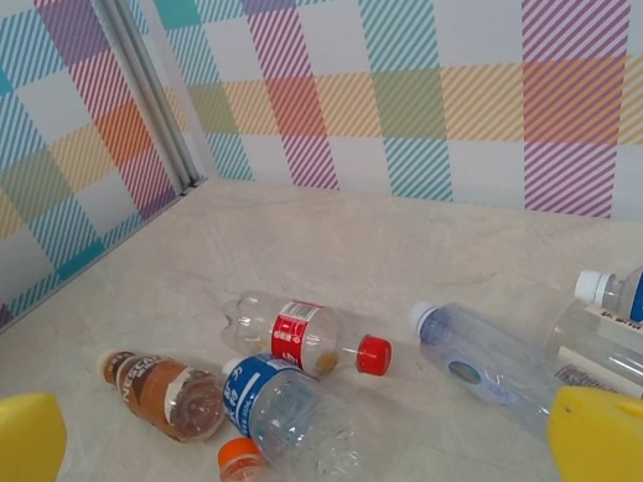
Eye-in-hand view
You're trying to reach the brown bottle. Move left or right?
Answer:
left
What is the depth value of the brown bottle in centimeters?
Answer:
37.5 cm
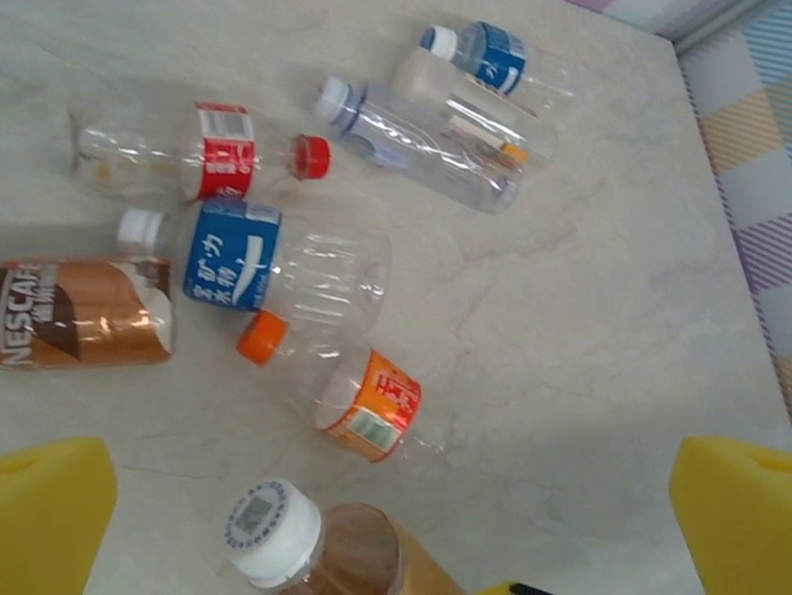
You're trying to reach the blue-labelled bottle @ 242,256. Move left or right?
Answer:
left
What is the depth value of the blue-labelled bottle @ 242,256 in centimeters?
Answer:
31.6 cm
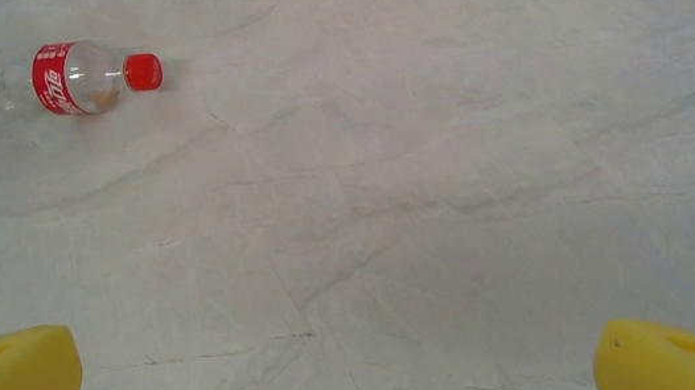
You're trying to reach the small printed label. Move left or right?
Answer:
left
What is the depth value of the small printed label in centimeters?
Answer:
41.0 cm
